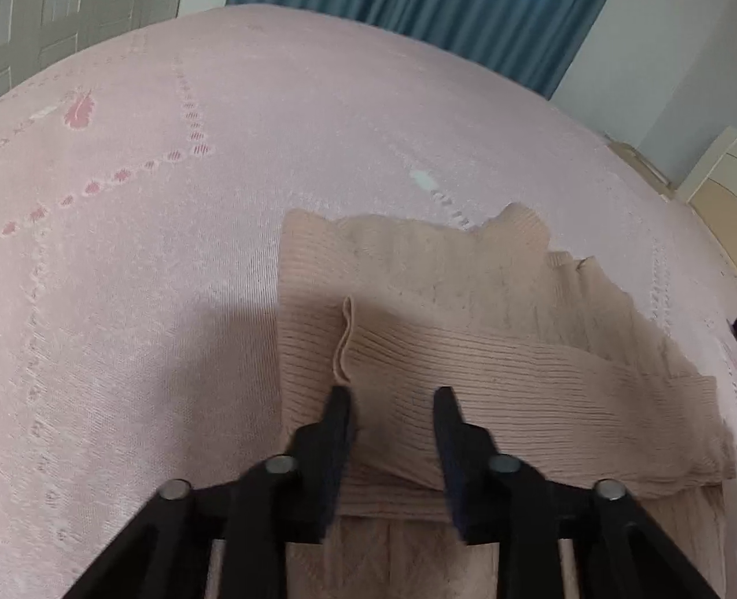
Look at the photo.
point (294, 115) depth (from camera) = 330 millimetres
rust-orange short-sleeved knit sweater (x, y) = Not in frame
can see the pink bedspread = Yes
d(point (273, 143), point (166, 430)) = 248 millimetres
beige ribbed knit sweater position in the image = (455, 322)
